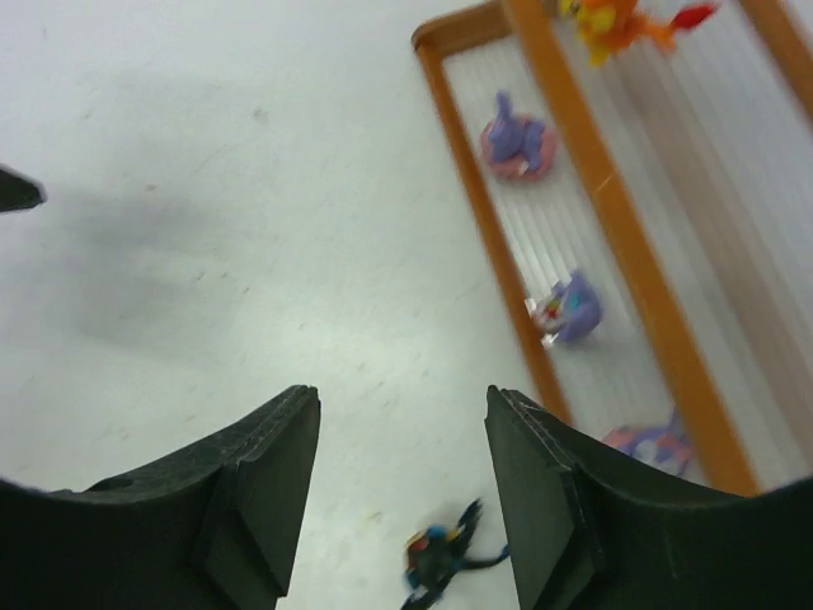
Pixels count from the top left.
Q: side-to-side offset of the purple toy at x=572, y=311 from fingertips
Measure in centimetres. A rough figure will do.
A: Probably 12 centimetres right.
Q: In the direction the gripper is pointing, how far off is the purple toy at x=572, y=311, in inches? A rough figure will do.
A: The purple toy at x=572, y=311: 6 inches.
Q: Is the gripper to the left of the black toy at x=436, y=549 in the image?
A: yes
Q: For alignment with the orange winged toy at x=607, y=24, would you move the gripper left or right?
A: Pretty sure it's right.
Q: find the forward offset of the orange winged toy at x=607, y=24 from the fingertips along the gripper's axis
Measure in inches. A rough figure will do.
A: 9 inches along the approach axis.
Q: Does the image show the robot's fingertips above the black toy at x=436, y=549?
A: Yes.
